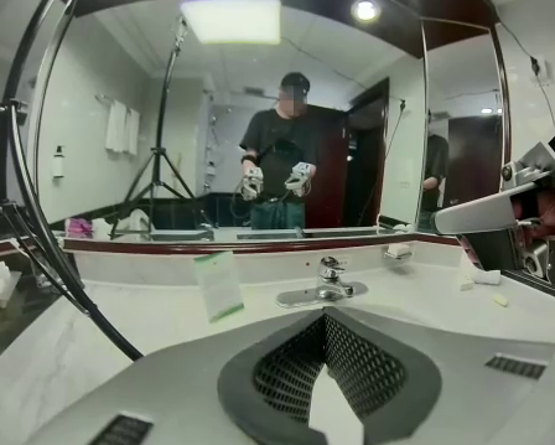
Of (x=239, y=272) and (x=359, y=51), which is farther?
(x=359, y=51)

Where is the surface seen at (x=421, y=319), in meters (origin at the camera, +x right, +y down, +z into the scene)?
(0.347, 0.253, 0.351)

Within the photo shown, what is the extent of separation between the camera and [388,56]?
97.2cm

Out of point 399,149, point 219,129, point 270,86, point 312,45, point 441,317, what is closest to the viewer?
point 441,317

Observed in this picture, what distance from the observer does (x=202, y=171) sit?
2051 millimetres

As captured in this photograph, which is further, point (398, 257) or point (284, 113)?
point (284, 113)

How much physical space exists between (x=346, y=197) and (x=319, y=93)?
120.7 centimetres

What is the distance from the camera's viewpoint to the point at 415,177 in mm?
891

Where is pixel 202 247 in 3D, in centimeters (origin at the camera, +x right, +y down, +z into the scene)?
(-20.4, 6.7, 51.0)

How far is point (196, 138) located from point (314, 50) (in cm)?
131.9

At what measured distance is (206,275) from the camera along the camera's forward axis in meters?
0.406

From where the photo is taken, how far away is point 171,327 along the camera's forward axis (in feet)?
1.214

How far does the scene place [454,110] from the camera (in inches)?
25.07

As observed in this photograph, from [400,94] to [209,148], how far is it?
205.0cm

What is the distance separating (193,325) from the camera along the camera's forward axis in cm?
38.3

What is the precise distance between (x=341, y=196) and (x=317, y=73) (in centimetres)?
131.0

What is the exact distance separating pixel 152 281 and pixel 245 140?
967 millimetres

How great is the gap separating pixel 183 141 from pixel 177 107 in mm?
346

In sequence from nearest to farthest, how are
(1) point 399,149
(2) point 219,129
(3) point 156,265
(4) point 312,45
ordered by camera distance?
1. (3) point 156,265
2. (1) point 399,149
3. (4) point 312,45
4. (2) point 219,129

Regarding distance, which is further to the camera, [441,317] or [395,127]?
[395,127]

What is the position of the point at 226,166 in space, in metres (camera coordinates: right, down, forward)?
(-0.643, -0.673, 2.273)

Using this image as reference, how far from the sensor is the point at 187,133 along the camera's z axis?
1663 millimetres

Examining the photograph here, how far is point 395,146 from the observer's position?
1.039 m
